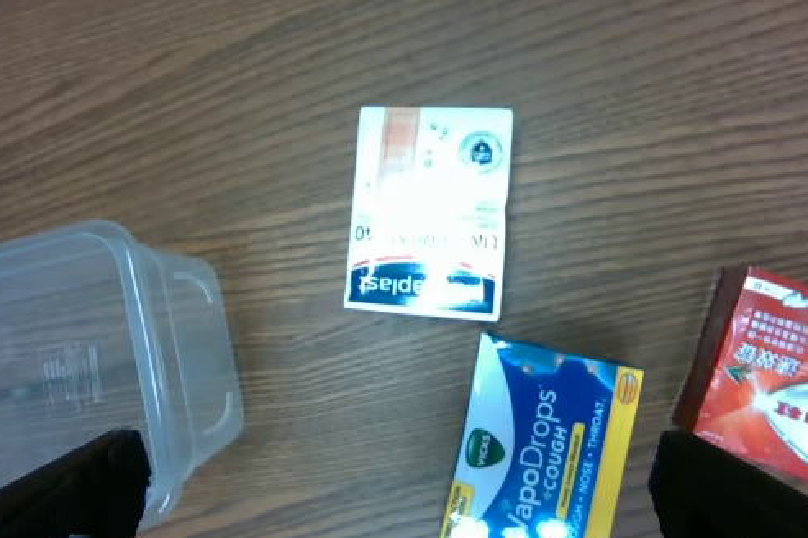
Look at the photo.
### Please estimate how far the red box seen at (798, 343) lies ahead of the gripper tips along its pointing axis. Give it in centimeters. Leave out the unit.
13.9

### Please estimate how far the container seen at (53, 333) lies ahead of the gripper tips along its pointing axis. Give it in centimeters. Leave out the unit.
22.0

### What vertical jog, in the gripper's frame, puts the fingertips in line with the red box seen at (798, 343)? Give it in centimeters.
down by 6.5

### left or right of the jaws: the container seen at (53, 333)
left

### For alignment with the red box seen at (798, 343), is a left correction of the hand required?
No.

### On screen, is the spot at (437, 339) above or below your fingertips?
Above.

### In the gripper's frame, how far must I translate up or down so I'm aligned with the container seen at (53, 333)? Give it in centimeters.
down by 11.2

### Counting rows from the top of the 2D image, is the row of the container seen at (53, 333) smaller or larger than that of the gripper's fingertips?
Smaller.

